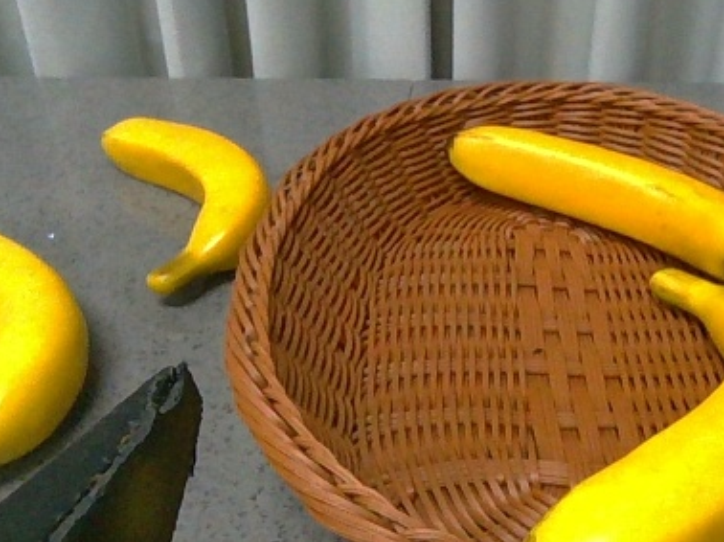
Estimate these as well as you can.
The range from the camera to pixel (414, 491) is 267 millimeters.
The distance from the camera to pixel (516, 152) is 393 millimeters.
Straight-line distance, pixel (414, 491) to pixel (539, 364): 82 millimeters.
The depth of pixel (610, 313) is 339 millimeters.
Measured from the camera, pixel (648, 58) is 632 millimeters away.
